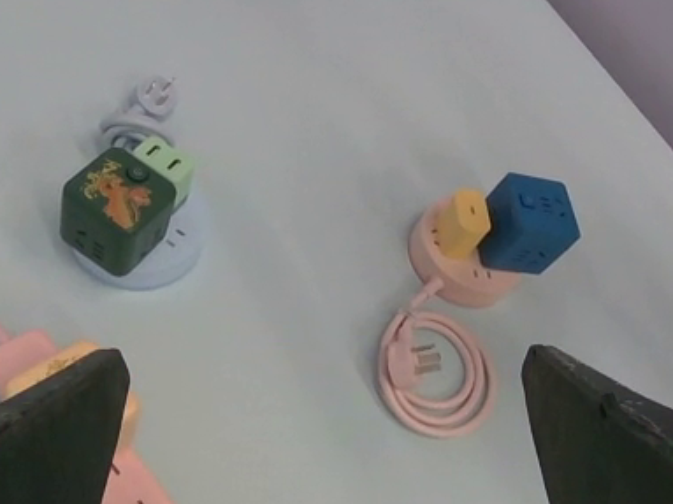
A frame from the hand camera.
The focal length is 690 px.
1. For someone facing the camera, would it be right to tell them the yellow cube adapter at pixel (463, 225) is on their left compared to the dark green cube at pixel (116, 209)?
Yes.
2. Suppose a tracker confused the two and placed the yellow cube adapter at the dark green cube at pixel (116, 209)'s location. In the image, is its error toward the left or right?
Left.
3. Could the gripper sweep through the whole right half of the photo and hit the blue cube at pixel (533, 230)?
Yes.
